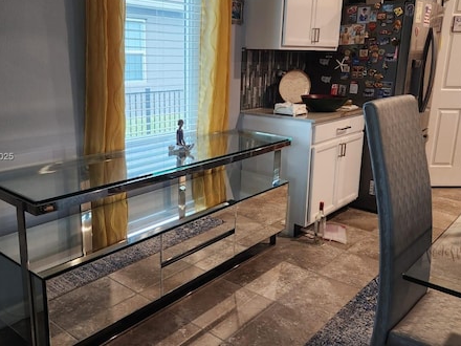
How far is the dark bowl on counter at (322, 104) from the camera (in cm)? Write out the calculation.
Endpoints: (301, 98), (348, 100)
True span ≈ 35.4 cm
Span in the image = √((348 − 301)² + (100 − 98)²) = 47 px
Focal length ≈ 430 px
Depth = focal length × true span ÷ span in the image = 430 × 35.4 ÷ 47 = 323.9 cm
